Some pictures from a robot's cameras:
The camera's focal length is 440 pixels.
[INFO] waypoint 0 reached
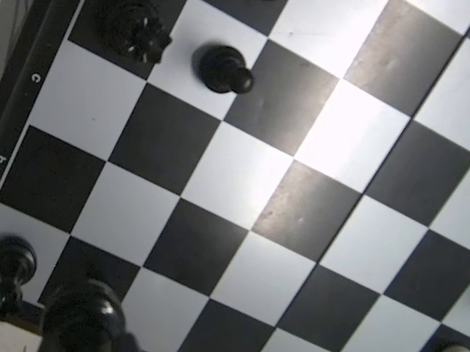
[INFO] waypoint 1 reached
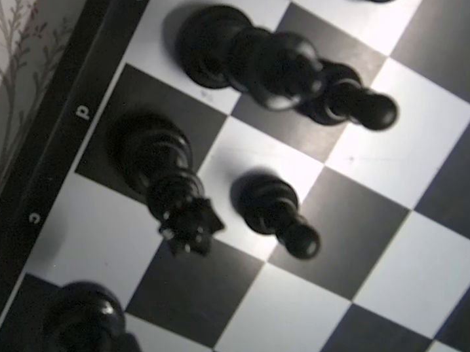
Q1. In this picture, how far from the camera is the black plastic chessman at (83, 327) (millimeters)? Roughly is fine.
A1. 95

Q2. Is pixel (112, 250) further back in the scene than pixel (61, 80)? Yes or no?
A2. yes

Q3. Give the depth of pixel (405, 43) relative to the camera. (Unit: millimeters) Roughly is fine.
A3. 136

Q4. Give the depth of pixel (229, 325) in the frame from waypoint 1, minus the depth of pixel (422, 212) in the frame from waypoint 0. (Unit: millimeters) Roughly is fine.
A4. -62

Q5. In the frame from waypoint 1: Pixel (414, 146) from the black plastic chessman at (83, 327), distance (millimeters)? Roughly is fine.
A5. 104

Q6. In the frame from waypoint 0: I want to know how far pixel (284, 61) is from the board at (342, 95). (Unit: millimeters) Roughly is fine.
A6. 26

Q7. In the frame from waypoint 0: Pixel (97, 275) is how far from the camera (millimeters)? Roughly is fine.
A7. 176

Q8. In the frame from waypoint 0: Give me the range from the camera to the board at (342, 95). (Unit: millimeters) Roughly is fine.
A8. 182

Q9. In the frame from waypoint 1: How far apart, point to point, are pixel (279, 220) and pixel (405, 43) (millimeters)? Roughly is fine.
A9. 57

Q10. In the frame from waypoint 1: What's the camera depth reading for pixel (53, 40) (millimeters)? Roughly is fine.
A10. 115

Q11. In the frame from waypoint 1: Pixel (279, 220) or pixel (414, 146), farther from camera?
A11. pixel (414, 146)

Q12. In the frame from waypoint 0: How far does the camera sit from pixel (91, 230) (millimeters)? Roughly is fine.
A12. 168

